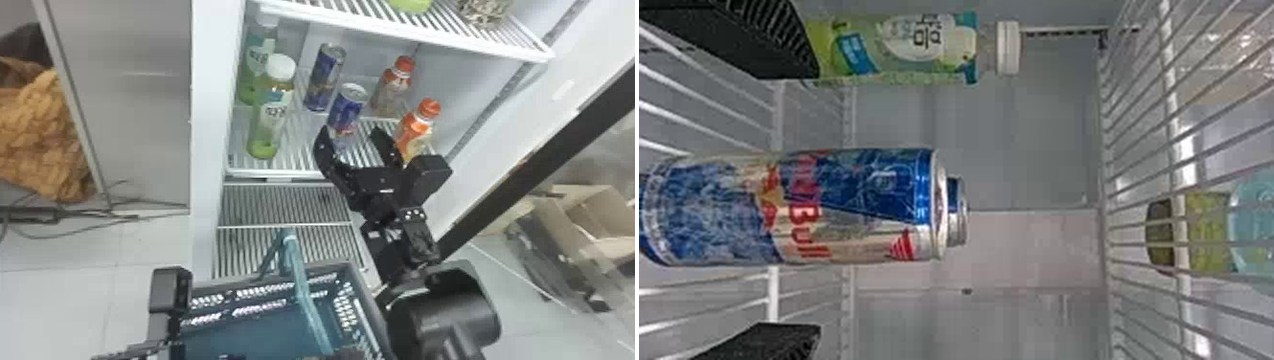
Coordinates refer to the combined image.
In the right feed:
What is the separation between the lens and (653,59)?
1.719ft

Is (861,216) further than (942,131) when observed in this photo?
No

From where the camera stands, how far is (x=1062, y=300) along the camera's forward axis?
0.445 metres

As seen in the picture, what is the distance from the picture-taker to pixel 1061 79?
47.8 centimetres

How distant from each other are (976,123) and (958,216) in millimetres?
199

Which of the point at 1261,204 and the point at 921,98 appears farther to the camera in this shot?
the point at 921,98

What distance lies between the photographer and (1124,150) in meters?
0.376

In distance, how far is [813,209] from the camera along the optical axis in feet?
0.571

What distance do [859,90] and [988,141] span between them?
6.27 inches

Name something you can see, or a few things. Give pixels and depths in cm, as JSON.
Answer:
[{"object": "can", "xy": [789, 206], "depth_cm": 17.5}]

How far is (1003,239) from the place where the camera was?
454 mm

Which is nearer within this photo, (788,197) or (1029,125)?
(788,197)

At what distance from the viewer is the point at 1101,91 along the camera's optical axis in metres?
0.455

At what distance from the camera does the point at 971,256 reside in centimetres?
45.5

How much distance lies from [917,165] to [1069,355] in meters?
0.347

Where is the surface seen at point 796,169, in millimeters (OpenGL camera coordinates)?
(-66, 4, -180)

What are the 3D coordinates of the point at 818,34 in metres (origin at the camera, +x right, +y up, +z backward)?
(-0.103, 0.109, -0.332)

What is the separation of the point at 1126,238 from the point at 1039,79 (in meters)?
0.196
